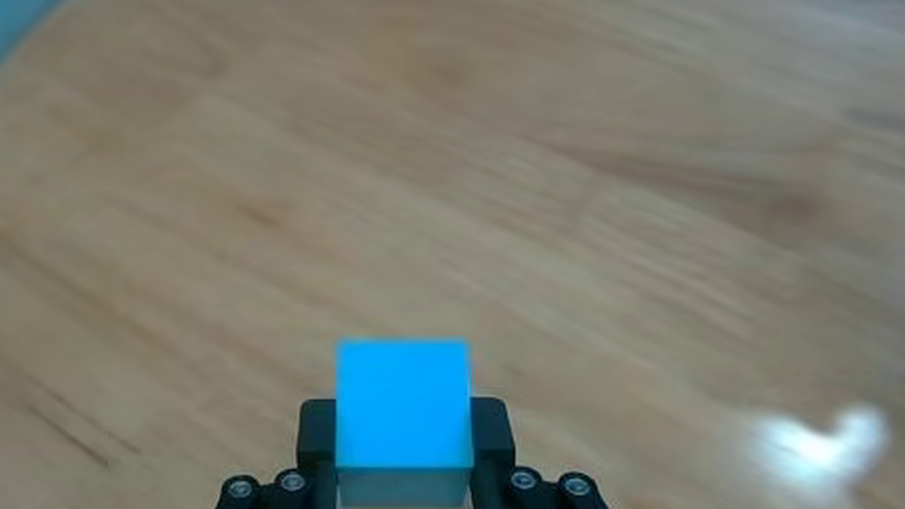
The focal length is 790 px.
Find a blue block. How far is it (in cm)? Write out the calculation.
Location: (406, 452)
Opposite edges: (404, 342), (404, 506)
Apparent size = 506 - 342 = 164 px
Actual size ≈ 3.7 cm
Depth = focal length * actual size / apparent size = 790 * 3.7 / 164 = 17.8 cm
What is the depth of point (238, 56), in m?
0.361
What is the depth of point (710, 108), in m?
0.324
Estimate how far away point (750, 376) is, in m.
0.246
